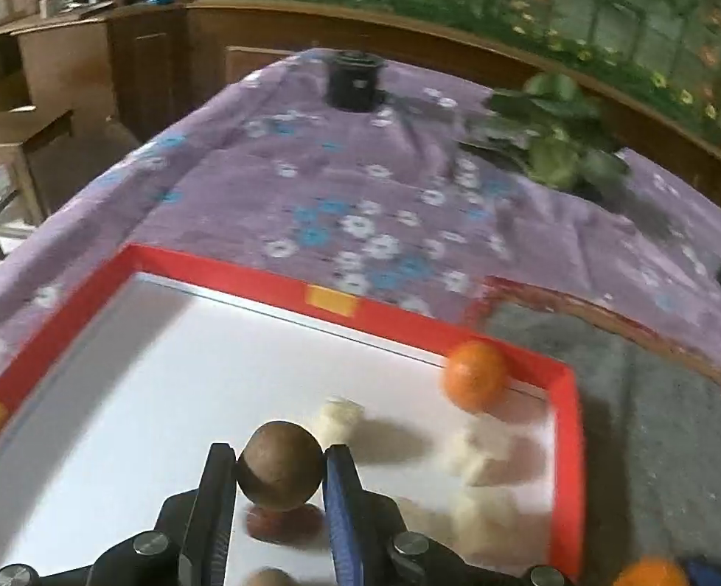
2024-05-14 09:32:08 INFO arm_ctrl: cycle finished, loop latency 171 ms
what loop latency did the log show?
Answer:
171 ms
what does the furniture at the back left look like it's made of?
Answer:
it looks like it's made of brown wood.
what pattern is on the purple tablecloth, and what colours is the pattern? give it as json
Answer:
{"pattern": "flowers", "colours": ["white", "blue"]}
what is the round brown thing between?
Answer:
it's between the two dark gripper fingers.
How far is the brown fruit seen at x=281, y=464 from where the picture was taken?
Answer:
~107 millimetres
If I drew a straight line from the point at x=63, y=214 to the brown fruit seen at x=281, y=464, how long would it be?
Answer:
~286 millimetres
